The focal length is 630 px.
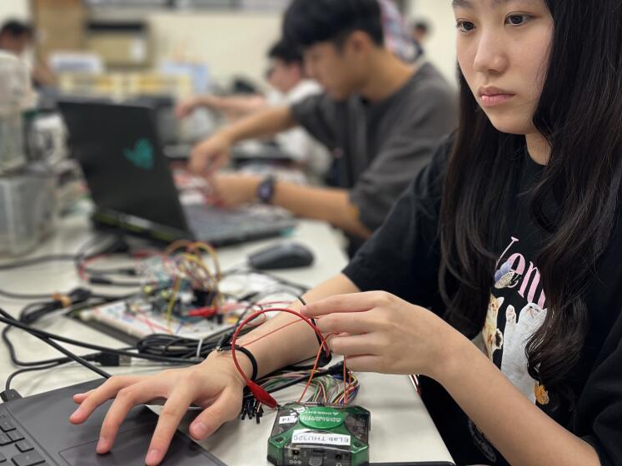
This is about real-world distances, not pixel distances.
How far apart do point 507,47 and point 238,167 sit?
6.44ft

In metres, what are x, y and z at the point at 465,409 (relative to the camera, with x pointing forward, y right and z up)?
(0.67, 0.16, -0.19)

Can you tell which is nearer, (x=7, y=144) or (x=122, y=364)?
(x=122, y=364)

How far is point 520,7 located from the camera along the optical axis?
68 cm

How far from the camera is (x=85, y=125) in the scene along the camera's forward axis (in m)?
1.46

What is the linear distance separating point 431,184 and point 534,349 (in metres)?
0.33

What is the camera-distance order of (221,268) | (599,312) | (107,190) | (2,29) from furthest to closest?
(2,29)
(107,190)
(221,268)
(599,312)

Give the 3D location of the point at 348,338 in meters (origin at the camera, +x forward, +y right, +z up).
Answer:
(0.65, 0.04, -0.11)

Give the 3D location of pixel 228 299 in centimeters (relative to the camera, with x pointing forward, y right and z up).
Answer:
(102, -13, -11)

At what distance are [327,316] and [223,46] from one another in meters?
6.08

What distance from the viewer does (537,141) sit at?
2.61ft

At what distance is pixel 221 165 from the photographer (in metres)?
2.01

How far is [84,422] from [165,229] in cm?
78

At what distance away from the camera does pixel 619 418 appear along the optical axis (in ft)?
1.92

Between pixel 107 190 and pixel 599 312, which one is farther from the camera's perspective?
pixel 107 190

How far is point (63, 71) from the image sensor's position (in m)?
3.60

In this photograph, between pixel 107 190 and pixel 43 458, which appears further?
pixel 107 190

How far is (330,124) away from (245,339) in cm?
149

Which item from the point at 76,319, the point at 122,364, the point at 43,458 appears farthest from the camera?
the point at 76,319

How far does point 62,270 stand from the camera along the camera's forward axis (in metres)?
1.26

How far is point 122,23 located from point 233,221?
17.0 ft

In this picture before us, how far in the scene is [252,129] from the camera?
7.38ft

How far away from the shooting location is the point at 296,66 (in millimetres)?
3380
